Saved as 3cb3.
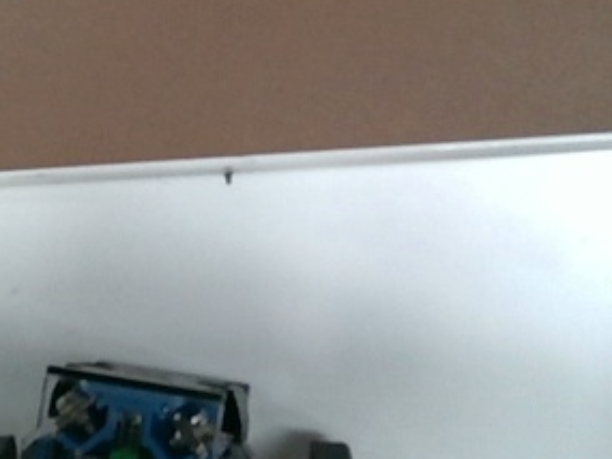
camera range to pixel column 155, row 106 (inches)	15
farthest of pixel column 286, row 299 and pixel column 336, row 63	pixel column 336, row 63
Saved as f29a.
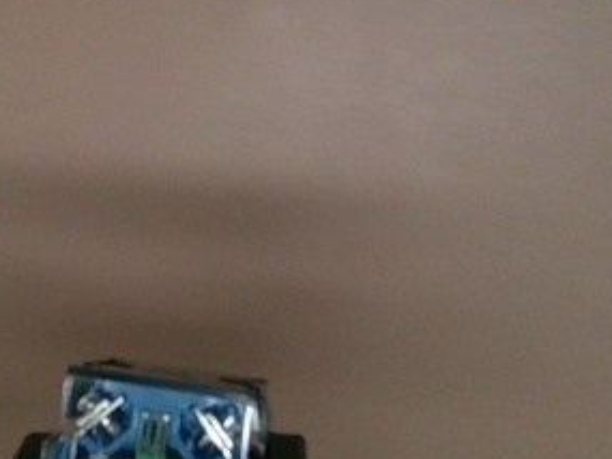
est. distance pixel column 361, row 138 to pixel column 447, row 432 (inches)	7
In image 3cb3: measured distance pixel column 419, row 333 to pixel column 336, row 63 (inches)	9
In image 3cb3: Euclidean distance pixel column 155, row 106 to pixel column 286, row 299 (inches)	9
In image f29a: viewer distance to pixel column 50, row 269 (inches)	18
